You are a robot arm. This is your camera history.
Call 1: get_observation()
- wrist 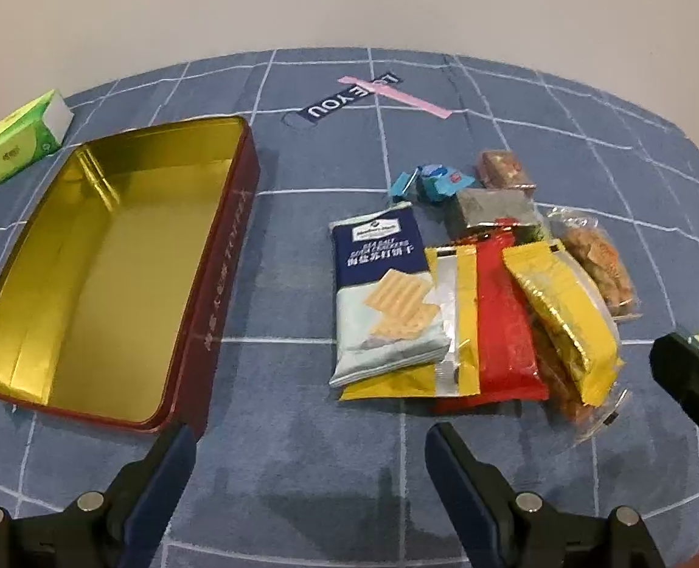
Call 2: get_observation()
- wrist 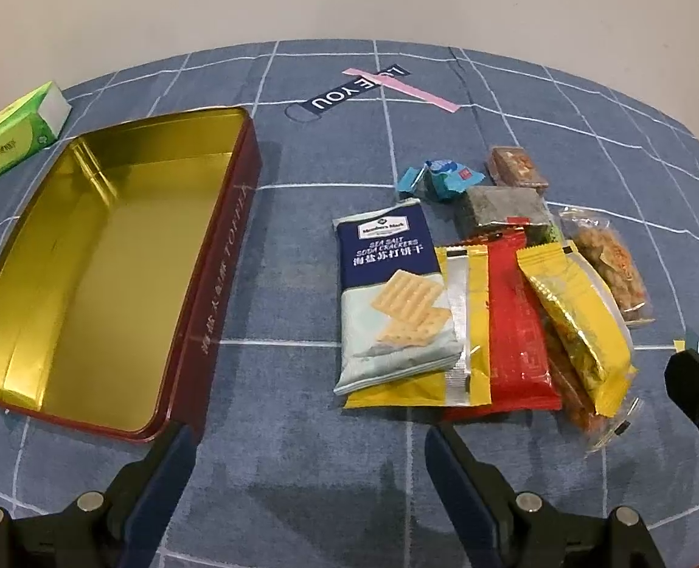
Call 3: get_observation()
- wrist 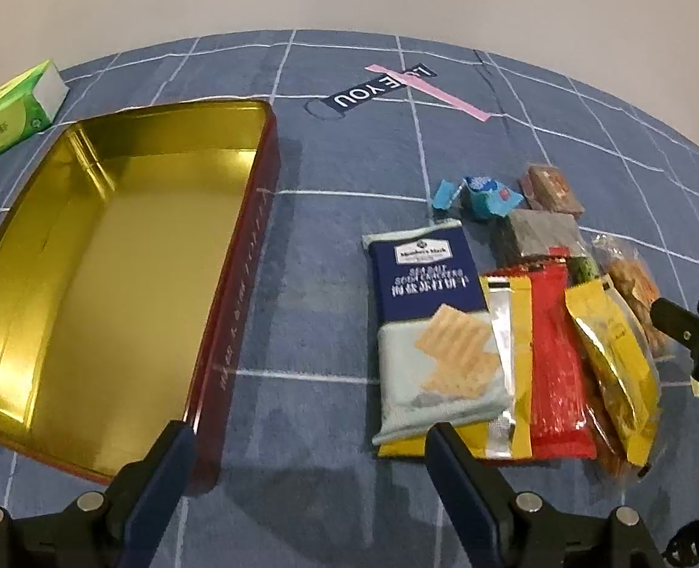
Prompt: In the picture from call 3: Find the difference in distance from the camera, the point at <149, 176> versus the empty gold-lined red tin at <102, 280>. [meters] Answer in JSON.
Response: {"estimate_m": 0.046}

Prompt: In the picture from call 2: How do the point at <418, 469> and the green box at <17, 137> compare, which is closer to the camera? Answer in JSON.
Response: {"estimate": "point at <418, 469>"}

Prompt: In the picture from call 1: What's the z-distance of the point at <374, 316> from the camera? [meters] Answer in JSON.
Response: {"estimate_m": 0.185}

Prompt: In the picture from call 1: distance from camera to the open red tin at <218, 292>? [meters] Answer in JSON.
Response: {"estimate_m": 0.207}

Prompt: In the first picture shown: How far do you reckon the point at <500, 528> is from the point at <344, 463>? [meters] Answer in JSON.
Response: {"estimate_m": 0.128}

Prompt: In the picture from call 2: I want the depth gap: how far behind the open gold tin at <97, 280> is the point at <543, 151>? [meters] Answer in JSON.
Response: {"estimate_m": 0.084}

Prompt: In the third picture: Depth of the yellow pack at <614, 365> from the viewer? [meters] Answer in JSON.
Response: {"estimate_m": 0.149}

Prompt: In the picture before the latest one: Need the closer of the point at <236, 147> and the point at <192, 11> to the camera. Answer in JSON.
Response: {"estimate": "point at <236, 147>"}

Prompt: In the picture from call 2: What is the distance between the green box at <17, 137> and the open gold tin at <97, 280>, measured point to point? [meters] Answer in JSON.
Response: {"estimate_m": 0.292}

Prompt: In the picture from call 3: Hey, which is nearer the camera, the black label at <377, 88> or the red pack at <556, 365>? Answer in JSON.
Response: {"estimate": "red pack"}

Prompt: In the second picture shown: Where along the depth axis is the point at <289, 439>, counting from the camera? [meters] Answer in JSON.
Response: {"estimate_m": 0.176}

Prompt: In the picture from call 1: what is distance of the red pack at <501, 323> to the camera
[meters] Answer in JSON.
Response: {"estimate_m": 0.193}

